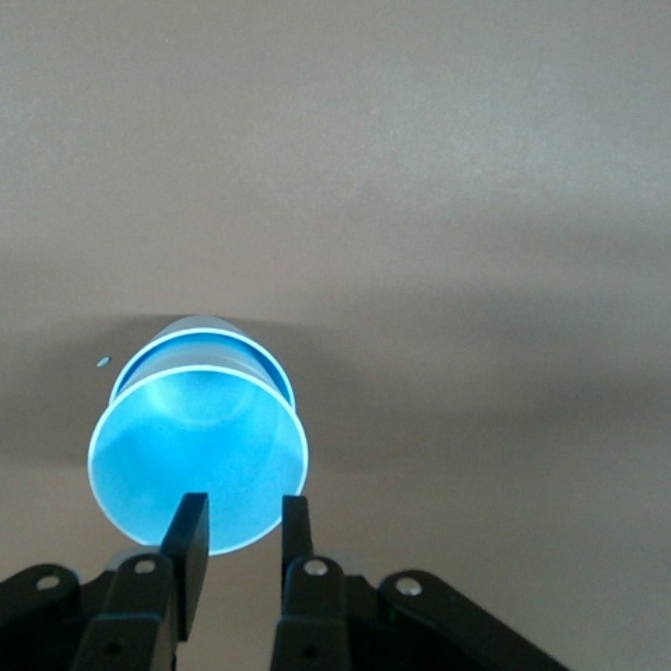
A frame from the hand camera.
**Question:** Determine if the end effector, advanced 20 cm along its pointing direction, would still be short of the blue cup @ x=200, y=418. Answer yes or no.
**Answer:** no

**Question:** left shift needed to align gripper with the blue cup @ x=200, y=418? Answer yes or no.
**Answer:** yes

